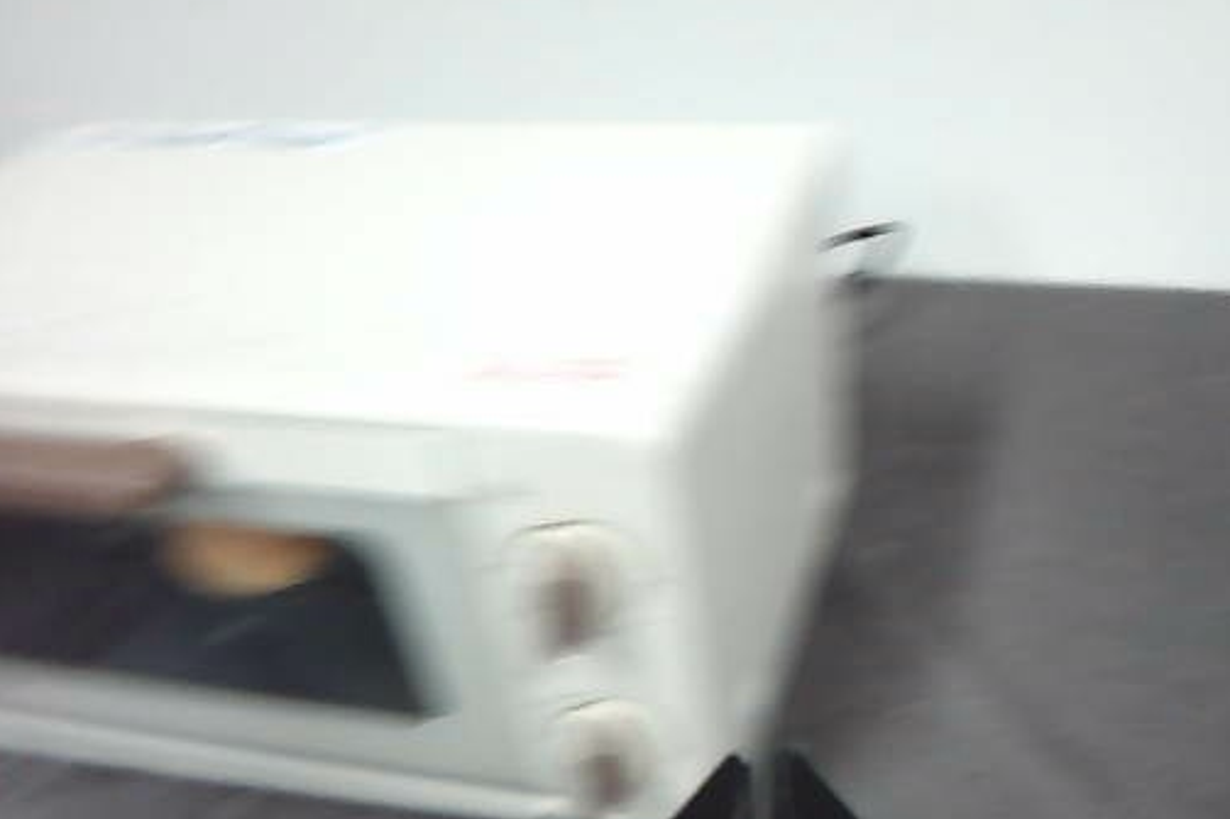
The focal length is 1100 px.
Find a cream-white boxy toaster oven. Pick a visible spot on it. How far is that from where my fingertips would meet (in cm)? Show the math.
Where the fingertips would meet: at (764, 789), depth: about 12.3 cm
Cream-white boxy toaster oven: at (407, 455), depth: about 30.1 cm
Ahead = object depth - fingertip depth = 30.1 - 12.3 = 17.8 cm
Right of the fingertips: about -9.6 cm
Down from the fingertips: about -4.8 cm
Distance = sqrt(ahead^2 + right^2 + down^2) = sqrt(17.8^2 + (-9.6)^2 + (-4.8)^2) = 20.8 cm
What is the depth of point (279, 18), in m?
0.73
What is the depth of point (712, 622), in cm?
34.0
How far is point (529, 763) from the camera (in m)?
0.39
